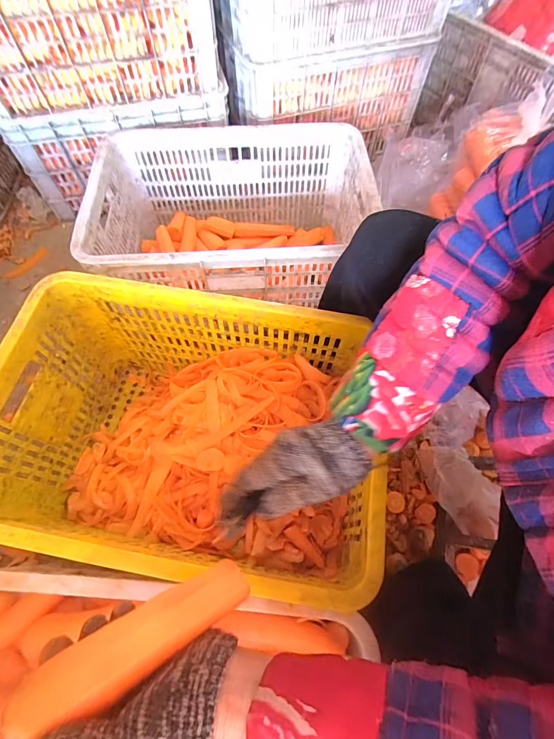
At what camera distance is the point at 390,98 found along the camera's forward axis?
978 mm

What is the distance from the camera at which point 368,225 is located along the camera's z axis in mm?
419

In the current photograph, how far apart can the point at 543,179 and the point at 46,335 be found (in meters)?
0.617

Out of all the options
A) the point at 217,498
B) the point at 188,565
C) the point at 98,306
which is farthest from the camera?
the point at 98,306

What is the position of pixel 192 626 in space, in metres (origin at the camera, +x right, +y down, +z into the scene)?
(-0.058, 0.178, 0.244)

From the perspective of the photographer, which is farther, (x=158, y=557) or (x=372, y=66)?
(x=372, y=66)

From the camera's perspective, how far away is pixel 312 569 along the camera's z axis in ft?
1.615

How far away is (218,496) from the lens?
0.531 meters

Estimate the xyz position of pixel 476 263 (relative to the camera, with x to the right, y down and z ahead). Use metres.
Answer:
(0.150, -0.080, 0.266)

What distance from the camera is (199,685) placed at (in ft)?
0.698

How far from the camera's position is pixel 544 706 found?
0.190 m

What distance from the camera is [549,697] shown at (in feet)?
0.650

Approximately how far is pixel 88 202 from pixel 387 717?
0.761 m

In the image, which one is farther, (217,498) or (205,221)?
(205,221)

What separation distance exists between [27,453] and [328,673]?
53.3 centimetres

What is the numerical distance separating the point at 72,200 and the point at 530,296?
1056 millimetres

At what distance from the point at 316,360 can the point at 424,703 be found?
1.538 feet

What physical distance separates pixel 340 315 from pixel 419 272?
21.5cm

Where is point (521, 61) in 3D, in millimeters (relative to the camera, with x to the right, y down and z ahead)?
(619, -780, 894)

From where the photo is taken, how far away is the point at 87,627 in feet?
0.807

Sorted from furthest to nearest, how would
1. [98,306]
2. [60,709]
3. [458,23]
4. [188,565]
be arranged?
[458,23], [98,306], [188,565], [60,709]

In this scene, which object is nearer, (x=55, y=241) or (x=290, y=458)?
(x=290, y=458)

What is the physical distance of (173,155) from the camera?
0.760 meters
